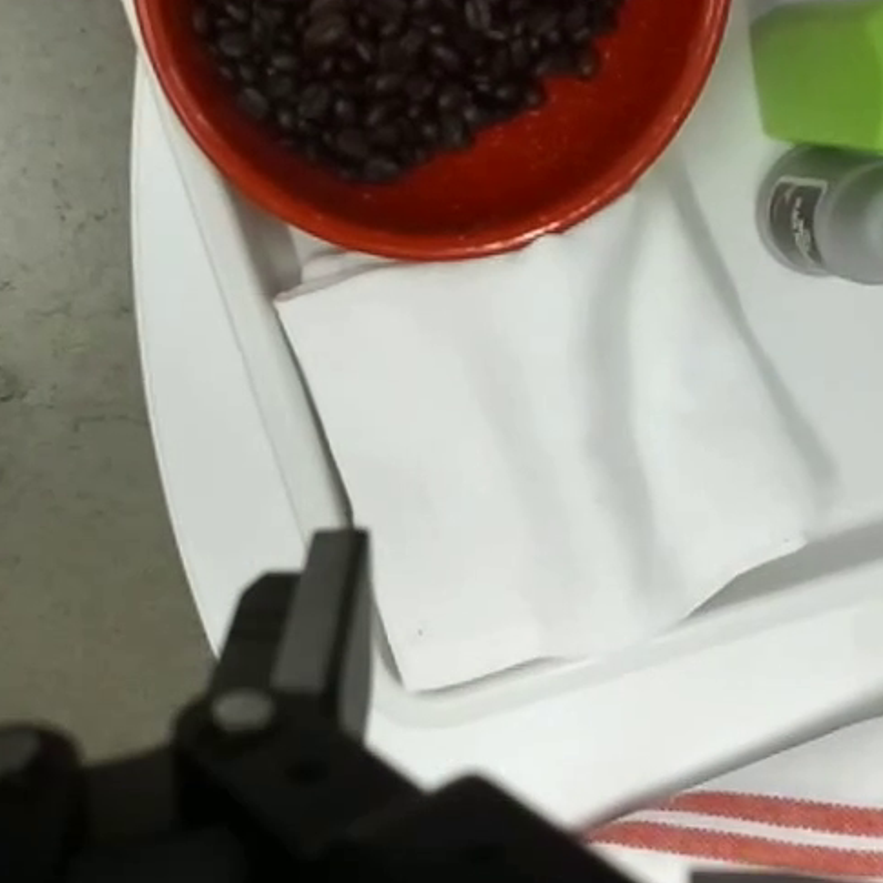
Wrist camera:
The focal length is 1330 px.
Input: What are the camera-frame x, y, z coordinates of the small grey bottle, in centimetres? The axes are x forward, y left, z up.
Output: [37.7, -10.8, 5.8]
